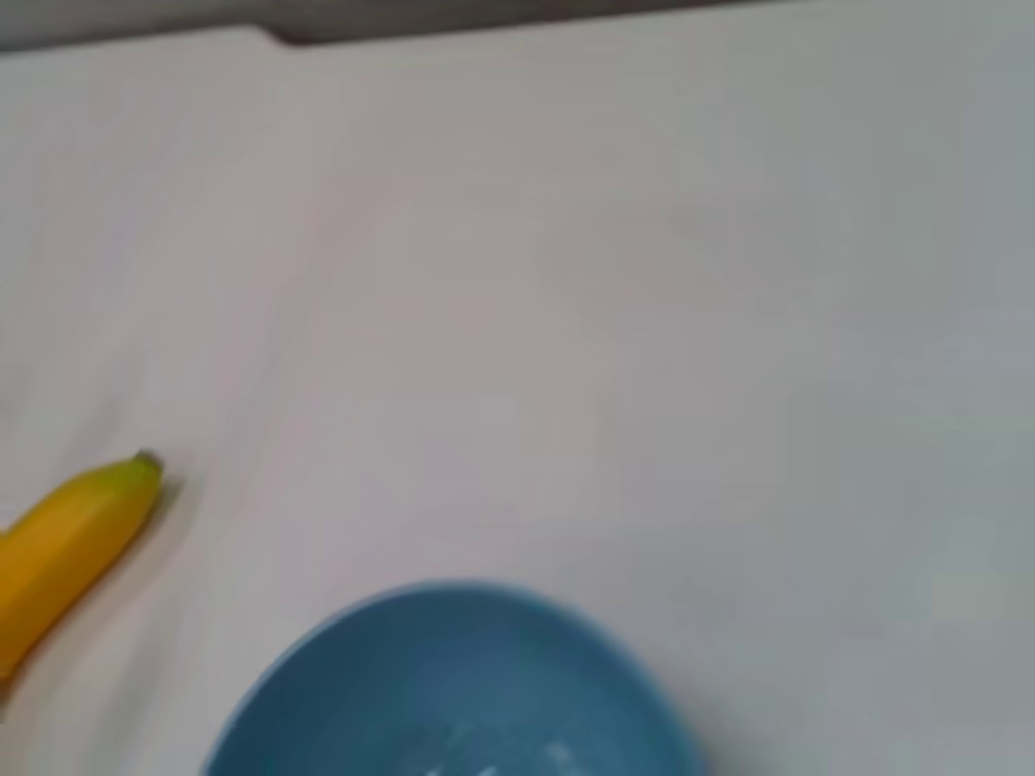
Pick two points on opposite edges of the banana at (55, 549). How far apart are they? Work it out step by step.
Real size ≈ 3.7 cm
Endpoints: (21, 519), (92, 583)
Apparent size = √((92 - 21)² + (583 - 519)²) = 96 px
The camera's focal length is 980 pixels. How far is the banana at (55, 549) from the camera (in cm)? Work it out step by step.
Distance from the camera = focal length · real size / apparent size = 980 · 3.7 / 96 = 37.8 cm
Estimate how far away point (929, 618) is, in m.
0.300
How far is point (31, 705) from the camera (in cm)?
37.1
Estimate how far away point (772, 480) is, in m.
0.336
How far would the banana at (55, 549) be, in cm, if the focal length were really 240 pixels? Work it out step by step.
Distance from the camera = focal length · real size / apparent size = 240 · 3.7 / 96 = 9.2 cm
